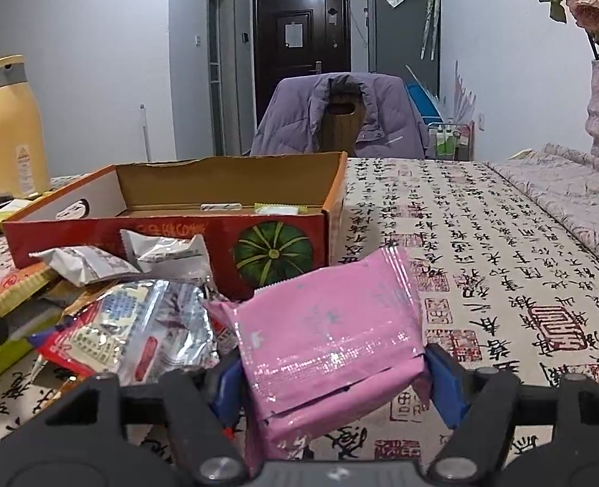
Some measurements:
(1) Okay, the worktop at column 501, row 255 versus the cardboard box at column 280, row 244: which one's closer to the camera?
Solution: The cardboard box.
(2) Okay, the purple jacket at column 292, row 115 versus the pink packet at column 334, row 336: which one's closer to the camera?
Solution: The pink packet.
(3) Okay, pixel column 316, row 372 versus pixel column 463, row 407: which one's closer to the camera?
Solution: Pixel column 463, row 407.
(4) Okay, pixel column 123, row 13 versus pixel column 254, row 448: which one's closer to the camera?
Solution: Pixel column 254, row 448.
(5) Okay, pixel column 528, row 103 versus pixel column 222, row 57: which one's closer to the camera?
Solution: Pixel column 528, row 103.
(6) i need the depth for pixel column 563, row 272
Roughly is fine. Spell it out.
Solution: Thirty-one centimetres.
